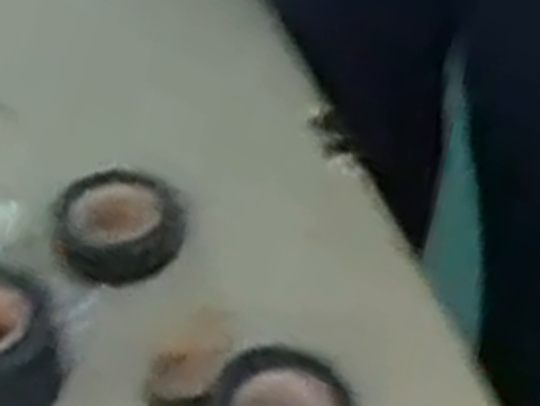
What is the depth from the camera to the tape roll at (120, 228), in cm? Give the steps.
Edges: (53, 227), (186, 227)
Real size across the line of sight ≈ 5.8 cm
Apparent size = 186 − 53 = 133 px
Focal length ≈ 1550 px
Depth = focal length × real size / apparent size = 1550 × 5.8 / 133 = 67.6 cm
